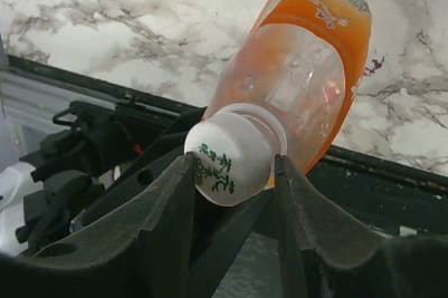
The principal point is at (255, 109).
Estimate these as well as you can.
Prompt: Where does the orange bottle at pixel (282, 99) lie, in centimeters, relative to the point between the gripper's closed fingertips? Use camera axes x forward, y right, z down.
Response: (3.0, 1.7, -2.3)

